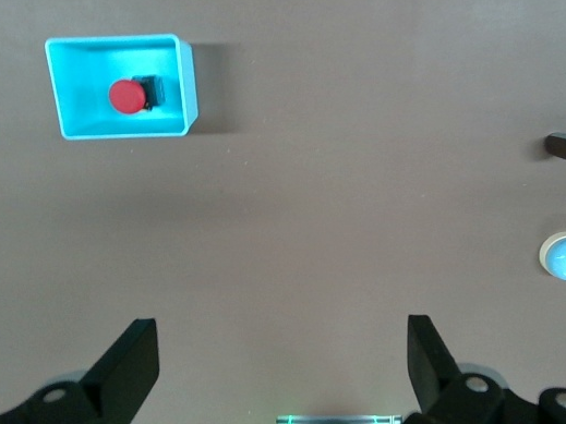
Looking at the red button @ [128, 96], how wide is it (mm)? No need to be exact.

38

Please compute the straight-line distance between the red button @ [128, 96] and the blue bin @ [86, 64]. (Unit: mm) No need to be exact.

100

